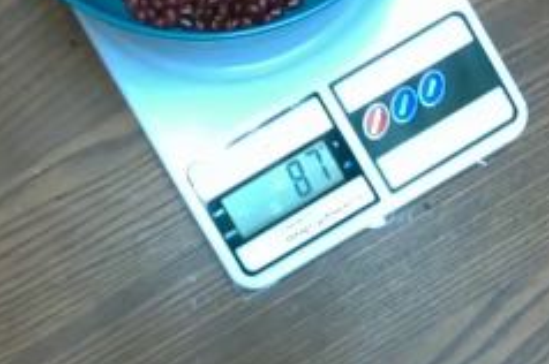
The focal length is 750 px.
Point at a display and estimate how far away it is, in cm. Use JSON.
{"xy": [303, 176], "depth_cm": 33.2}
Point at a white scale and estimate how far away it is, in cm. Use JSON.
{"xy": [319, 118], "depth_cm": 33.1}
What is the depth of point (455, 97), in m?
0.333
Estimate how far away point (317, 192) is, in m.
0.332
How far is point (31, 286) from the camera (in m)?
0.346
